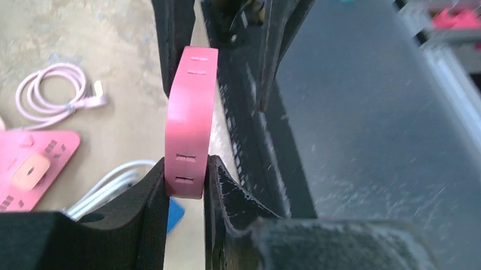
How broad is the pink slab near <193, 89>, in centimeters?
Probably around 1.6 centimeters.
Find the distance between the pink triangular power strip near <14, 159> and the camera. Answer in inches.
Maybe 14.1 inches.
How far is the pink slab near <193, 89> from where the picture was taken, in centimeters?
About 10.7 centimeters.
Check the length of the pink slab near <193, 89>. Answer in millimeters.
It's 68 millimeters long.
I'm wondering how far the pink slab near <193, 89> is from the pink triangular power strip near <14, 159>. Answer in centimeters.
About 35.4 centimeters apart.
